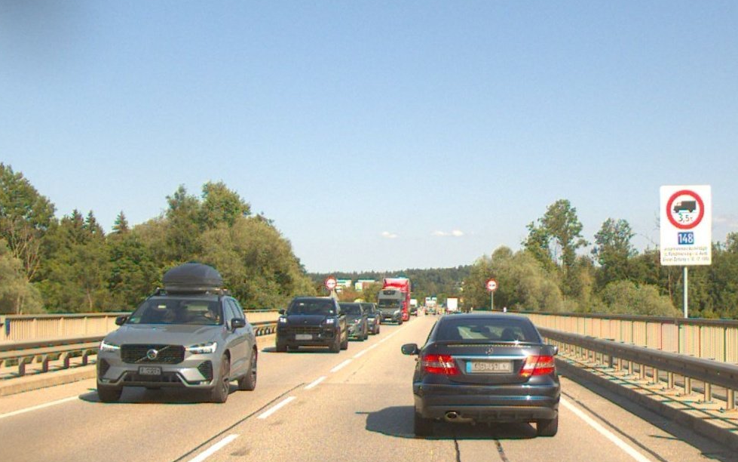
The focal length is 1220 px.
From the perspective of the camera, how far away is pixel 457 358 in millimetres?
12913

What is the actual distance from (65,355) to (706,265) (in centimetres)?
1273

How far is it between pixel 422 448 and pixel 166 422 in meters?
4.36

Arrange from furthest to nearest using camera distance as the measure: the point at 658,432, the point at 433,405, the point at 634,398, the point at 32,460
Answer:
the point at 634,398 > the point at 658,432 > the point at 433,405 > the point at 32,460

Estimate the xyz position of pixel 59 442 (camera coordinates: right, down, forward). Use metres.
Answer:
(-3.41, 2.23, 13.61)

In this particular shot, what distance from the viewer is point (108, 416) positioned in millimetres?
16972

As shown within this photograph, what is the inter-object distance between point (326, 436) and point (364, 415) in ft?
9.01

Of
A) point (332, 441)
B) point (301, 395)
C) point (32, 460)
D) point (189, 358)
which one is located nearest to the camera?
point (32, 460)

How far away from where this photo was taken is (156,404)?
1874cm

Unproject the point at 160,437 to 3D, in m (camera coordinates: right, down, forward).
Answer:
(-2.43, 2.30, 14.33)

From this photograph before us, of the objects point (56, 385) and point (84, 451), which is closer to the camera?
point (84, 451)

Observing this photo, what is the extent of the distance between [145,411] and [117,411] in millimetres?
436

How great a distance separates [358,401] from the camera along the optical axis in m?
19.5

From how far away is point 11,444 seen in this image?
13439mm

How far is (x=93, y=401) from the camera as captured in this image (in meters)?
19.3

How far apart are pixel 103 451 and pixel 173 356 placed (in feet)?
18.3

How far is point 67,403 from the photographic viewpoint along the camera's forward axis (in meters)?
19.0

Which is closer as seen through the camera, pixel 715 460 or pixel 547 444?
pixel 715 460

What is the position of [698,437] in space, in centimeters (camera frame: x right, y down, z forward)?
(390, 232, 1407)

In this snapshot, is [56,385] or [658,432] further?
[56,385]

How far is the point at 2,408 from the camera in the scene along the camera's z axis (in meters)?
17.9

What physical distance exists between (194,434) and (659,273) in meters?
12.4

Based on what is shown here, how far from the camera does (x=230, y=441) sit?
13.9 meters
